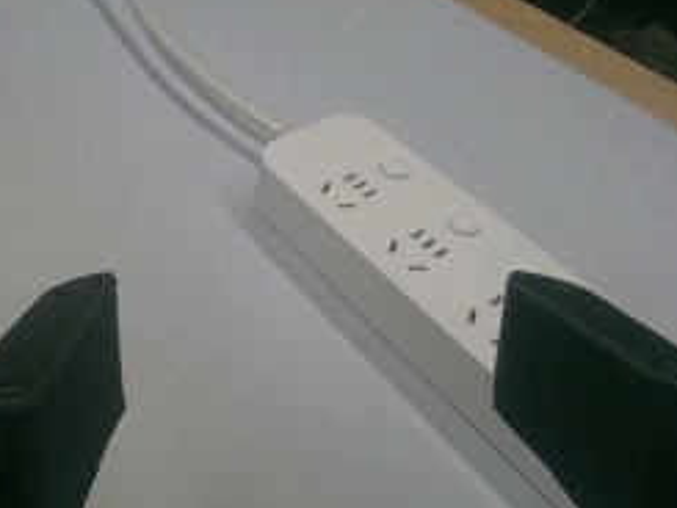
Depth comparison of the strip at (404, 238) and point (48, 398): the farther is the strip at (404, 238).
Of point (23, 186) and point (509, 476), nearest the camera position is point (509, 476).
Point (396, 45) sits 16.9 in from the camera.
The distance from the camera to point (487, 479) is 8.8 in.
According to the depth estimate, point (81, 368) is 2.9 in from the camera.
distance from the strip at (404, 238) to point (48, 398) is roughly 7.9 in
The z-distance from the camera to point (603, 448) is 3.3 in.
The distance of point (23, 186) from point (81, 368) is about 9.4 in.
